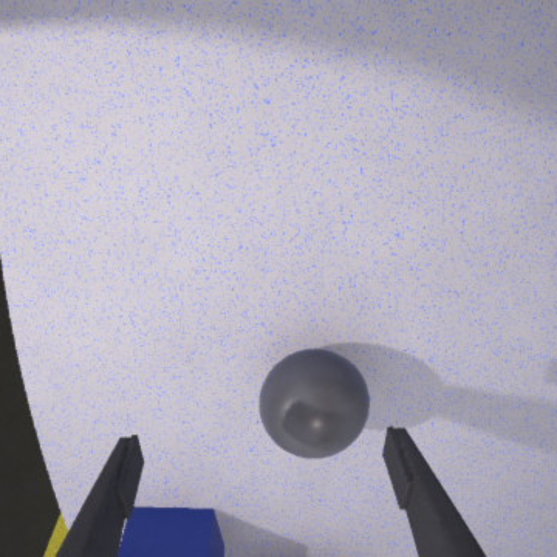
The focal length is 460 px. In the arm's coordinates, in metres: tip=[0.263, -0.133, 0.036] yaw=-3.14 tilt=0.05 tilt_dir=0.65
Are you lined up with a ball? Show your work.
Ball: pixel (314, 403)
Going straight down, the gripper lands at: (265, 318)
Gap right in the image ~ 0.022 m
Gap up in the image ~ -0.016 m
Image right, in the arm's axes = (cos(yaw), sin(yaw)) = (cos(-3.14), sin(-3.14)) = (-1.000, -0.002)
Image up, in the arm's axes = (-sin(yaw), cos(yaw)) = (0.002, -1.000)
Move = gap right * image right + gap up * image up = 0.022 * (-1.000, -0.002) + (-0.016) * (0.002, -1.000) = (-0.022, 0.016) m
New position = tip + move = (0.263, -0.133) + (-0.022, 0.016) = (0.241, -0.117) m
Length of the move = sqrt((-0.022)**2 + 0.016**2) = 0.027 m
Lined up (within 0.02 m)? 0.027 >= 0.02, so no
